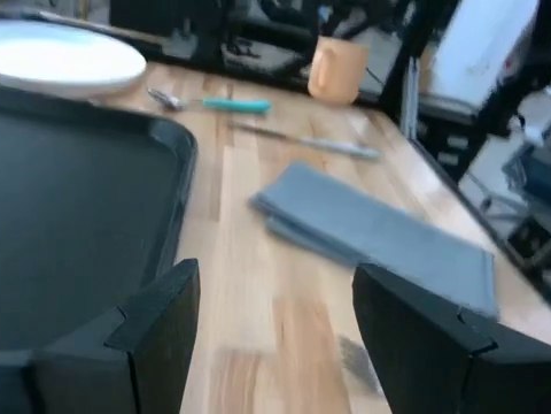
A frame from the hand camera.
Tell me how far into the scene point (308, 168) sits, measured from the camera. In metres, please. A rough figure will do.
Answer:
0.36 m
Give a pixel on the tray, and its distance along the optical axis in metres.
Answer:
(12, 219), 0.23 m
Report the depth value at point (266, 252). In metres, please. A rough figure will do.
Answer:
0.27 m
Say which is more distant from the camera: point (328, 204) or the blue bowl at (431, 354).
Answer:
Not in frame
